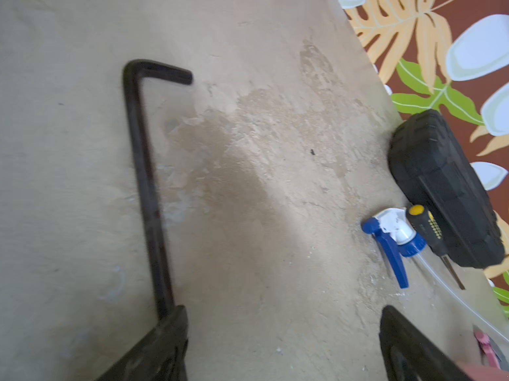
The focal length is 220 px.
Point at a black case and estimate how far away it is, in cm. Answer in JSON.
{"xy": [433, 174], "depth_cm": 29.0}
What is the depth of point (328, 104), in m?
0.274
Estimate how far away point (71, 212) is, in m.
0.101
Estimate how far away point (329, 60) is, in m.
0.311
